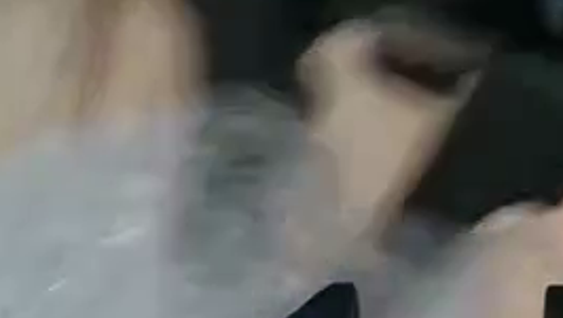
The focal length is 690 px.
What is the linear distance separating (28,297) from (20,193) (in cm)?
5.8

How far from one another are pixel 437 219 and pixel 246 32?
48 mm

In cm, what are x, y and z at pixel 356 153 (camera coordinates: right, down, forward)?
(3.8, -0.2, 34.1)

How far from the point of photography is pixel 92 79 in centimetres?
36.1

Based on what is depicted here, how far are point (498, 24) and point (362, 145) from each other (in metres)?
0.219

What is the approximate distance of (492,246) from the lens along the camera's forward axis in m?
0.303

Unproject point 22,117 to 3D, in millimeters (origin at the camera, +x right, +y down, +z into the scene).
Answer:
(-116, -18, 335)

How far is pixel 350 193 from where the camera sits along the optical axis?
316 mm

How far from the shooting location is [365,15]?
0.140 meters

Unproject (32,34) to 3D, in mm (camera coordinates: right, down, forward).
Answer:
(-126, -63, 383)

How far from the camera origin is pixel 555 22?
0.405 feet

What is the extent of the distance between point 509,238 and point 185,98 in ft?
0.574

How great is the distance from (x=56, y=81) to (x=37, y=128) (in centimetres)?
3.6

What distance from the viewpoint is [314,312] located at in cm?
9.3

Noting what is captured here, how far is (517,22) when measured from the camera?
127mm

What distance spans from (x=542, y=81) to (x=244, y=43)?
0.054 meters

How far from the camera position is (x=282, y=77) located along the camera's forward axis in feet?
0.429

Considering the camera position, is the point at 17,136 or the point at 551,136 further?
the point at 17,136

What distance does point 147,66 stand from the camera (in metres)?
0.375
